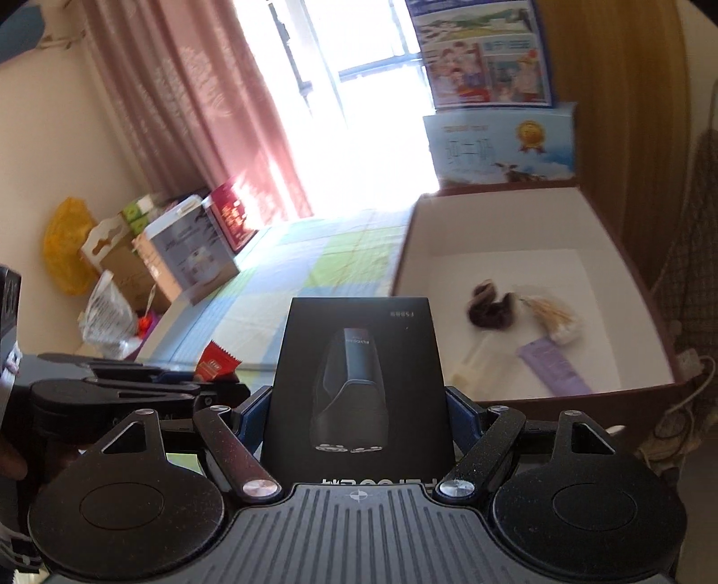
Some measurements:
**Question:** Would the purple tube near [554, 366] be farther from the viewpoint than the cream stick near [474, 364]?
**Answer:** no

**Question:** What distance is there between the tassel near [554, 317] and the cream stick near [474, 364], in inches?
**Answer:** 4.3

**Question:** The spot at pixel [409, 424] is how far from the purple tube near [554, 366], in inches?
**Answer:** 10.3

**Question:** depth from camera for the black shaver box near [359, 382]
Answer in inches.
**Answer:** 5.1

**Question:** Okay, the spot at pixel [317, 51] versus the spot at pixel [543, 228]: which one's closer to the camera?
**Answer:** spot at pixel [543, 228]

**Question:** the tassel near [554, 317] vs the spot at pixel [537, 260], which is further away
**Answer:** spot at pixel [537, 260]

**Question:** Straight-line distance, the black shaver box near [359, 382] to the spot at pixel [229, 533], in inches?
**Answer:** 3.5

